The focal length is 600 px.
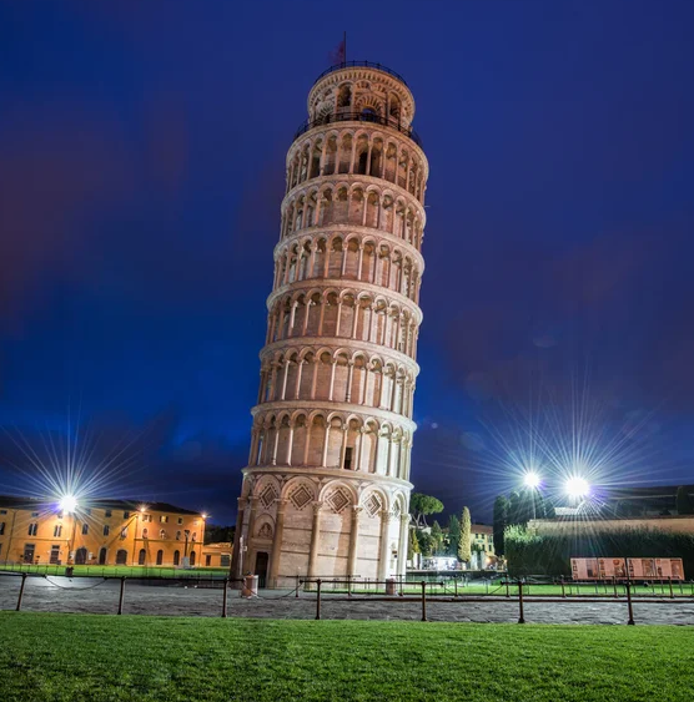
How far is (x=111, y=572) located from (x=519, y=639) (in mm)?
54724

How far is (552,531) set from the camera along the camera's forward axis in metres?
49.9

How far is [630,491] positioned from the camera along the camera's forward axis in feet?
253

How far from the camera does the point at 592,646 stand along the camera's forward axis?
35.5ft

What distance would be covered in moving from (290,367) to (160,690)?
3383 centimetres

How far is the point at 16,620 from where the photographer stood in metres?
13.7

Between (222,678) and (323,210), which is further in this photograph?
(323,210)

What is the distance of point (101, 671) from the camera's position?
8762mm

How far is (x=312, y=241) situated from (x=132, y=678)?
3779cm

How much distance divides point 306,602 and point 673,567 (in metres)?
26.1

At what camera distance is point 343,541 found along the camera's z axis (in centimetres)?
3758

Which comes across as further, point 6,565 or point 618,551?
point 6,565

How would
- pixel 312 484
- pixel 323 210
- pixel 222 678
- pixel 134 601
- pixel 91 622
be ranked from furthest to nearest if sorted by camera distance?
pixel 323 210
pixel 312 484
pixel 134 601
pixel 91 622
pixel 222 678

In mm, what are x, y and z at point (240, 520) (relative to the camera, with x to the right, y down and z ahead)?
(-7234, 11505, 40621)

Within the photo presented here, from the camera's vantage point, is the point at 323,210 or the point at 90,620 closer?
the point at 90,620

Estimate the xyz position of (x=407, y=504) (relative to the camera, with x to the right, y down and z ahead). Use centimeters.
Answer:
(432, 1095, 4263)

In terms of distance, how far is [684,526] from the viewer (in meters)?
44.6

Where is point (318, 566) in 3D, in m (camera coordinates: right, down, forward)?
(-1.72, 13.24, 36.68)

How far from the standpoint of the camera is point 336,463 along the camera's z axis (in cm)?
3896

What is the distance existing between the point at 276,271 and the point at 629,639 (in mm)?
38410

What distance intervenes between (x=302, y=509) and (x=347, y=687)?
30405mm

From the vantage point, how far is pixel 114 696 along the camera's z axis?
7660 millimetres

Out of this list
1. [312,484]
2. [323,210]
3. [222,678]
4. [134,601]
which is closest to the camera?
[222,678]
